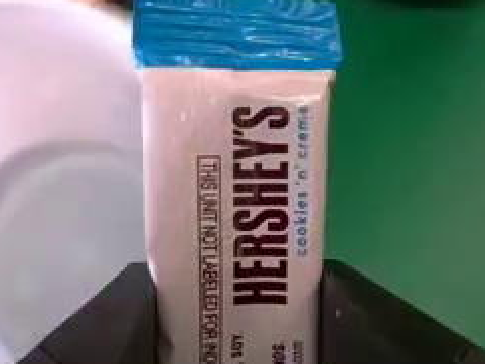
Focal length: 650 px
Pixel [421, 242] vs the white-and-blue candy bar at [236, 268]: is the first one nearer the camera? no
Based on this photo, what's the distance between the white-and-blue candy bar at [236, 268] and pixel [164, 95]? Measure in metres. The real-world distance between the white-and-blue candy bar at [236, 268] and pixel [164, 95] is approximately 0.028 metres.
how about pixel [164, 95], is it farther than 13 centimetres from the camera no
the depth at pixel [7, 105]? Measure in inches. Along the camera's viewing axis, pixel [7, 105] is 10.2 inches out.
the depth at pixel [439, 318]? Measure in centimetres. The camera is separated from pixel [439, 318] by 28.9 centimetres.
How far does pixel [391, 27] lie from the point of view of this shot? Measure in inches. Pixel [391, 27] appears at a camera distance of 12.5 inches.
